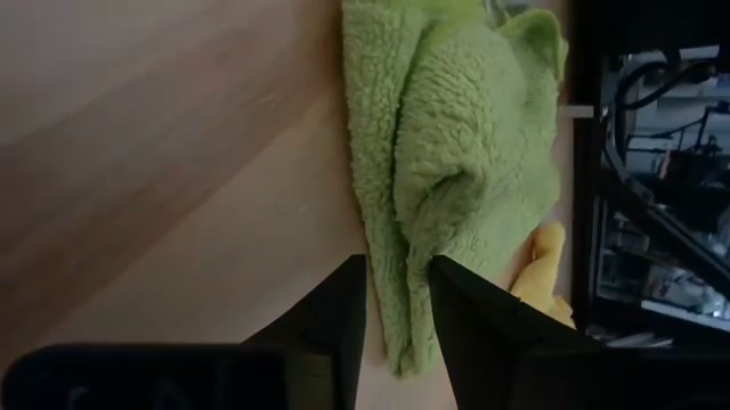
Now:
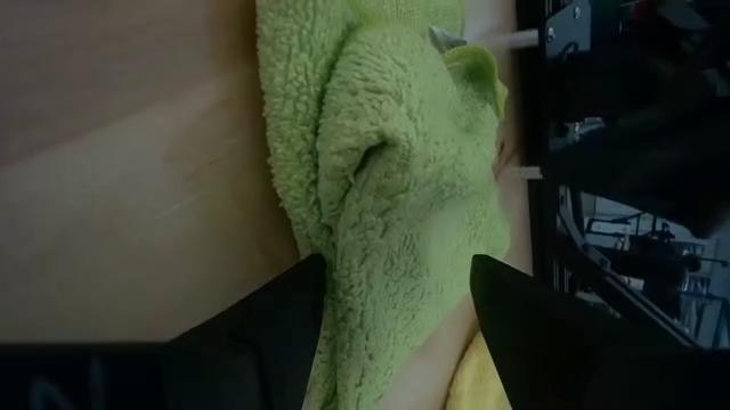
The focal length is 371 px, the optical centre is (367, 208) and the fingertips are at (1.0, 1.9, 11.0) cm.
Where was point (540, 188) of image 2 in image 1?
[588, 125]
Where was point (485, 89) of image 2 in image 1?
[545, 48]
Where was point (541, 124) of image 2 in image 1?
[595, 60]
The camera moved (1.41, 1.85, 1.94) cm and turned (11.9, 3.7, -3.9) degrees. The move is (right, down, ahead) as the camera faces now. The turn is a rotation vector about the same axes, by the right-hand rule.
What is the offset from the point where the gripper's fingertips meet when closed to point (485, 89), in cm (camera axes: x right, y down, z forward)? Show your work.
In image 1: (545, 48)
Lens distortion: small
With the camera's turn undone = (545, 48) rotated by (-11.9, -3.7, 3.9) degrees = (514, 146)
Parallax in y = 146 - 89 = 57 px
Pixels from centre = 146 - 208 = -62 px
Depth = (focal length · move down - pixels from centre · move ahead) / parallax = (371 · 1.85 - (-62) · 1.94) / 57 = (686.35 - (-120.28)) / 57 = 806.63 / 57 = 14.2 cm
Right of the camera = (x - centre x) · depth / focal length = (485 - 367) · 14.2 / 371 = 4.5 cm
Down from the camera = (y - centre y) · depth / focal length = (89 - 208) · 14.2 / 371 = -4.6 cm
Offset = (right, down, depth) - fingertips = (4.5, -4.6, 14.2) - (1.0, 1.9, 11.0) = (3.5, -6.5, 3.2) cm
Would closing now pinch that exact spot? no
